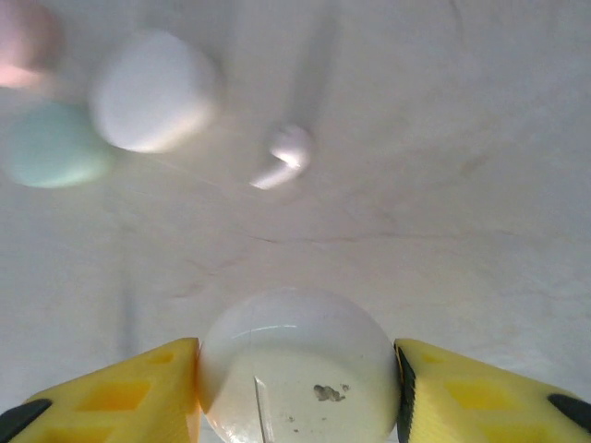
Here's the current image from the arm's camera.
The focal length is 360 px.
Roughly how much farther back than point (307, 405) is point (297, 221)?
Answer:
about 0.085 meters
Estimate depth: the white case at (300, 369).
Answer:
about 0.075 meters
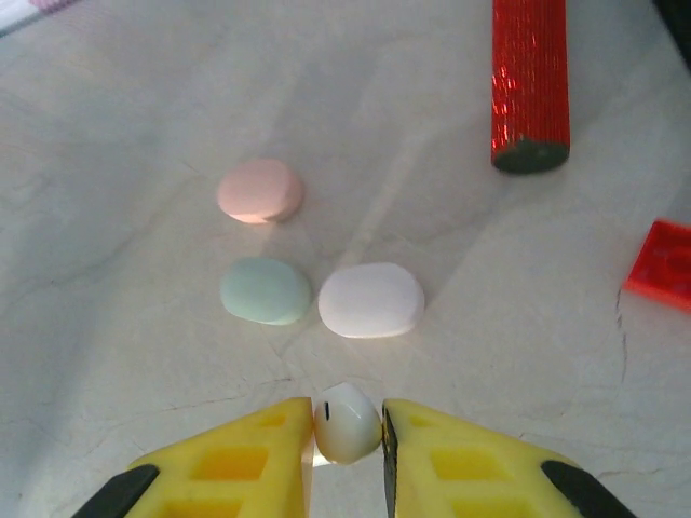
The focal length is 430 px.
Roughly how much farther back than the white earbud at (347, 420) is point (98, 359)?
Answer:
about 0.259 meters
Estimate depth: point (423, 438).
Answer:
about 0.071 meters
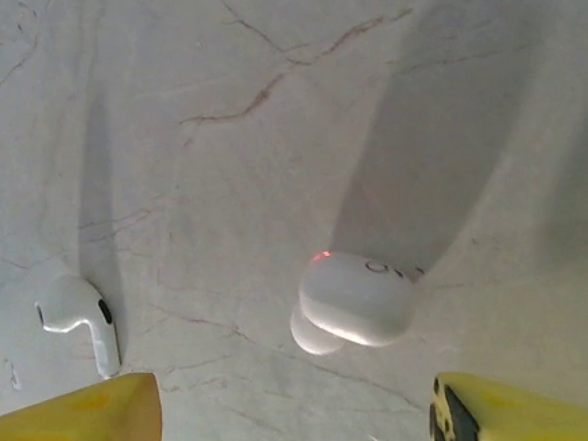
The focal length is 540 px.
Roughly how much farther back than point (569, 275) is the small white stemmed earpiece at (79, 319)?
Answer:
about 0.064 meters
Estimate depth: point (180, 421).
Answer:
about 0.152 meters
